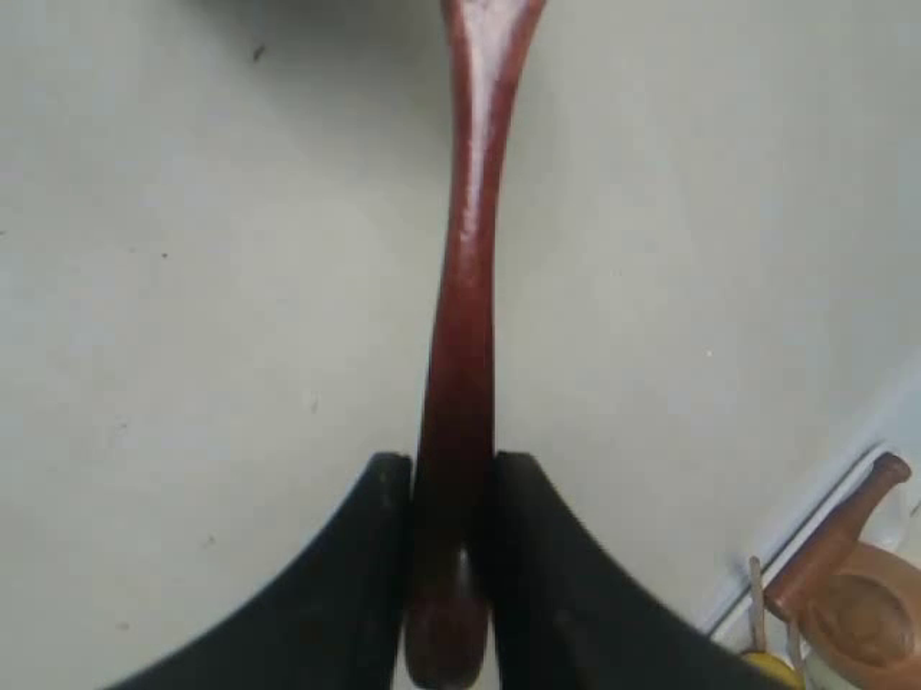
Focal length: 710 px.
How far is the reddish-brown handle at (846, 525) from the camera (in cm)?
51.7
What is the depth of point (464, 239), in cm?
10.6
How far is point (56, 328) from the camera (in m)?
0.187
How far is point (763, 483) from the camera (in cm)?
47.5
